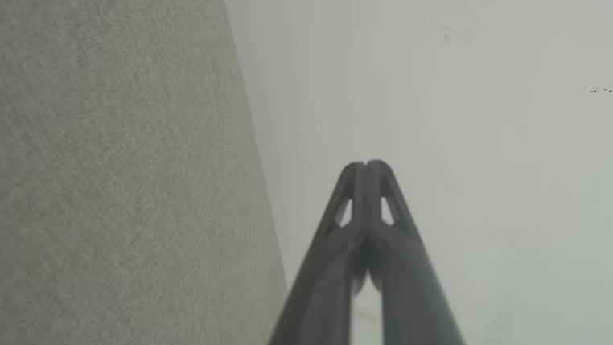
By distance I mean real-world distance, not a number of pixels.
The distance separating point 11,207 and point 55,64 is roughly 0.06 m.
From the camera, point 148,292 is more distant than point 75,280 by 0.05 m.
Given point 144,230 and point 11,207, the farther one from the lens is point 144,230.
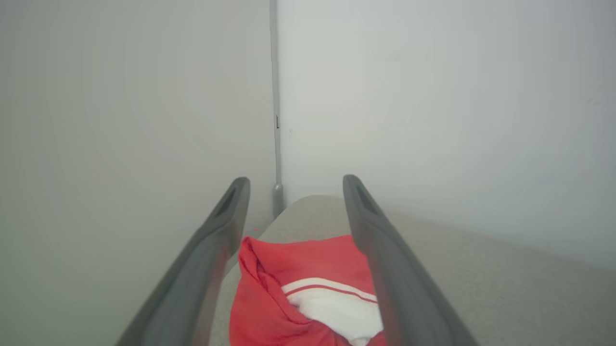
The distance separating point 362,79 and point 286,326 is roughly 0.54 m.
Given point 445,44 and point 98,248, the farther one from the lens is point 445,44.
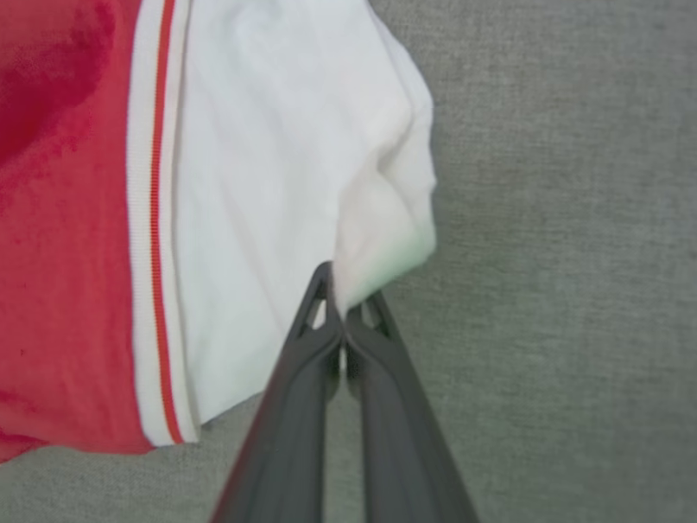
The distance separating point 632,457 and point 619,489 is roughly 0.01 m.
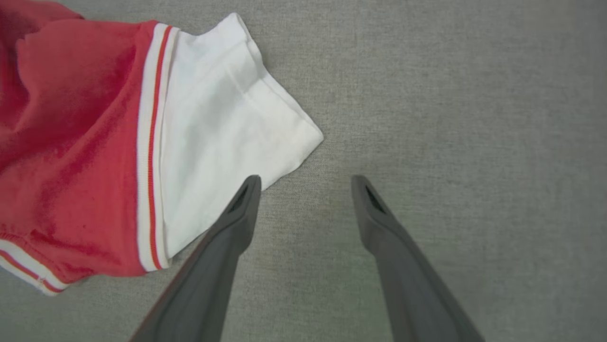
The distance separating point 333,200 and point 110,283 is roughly 0.17 m.
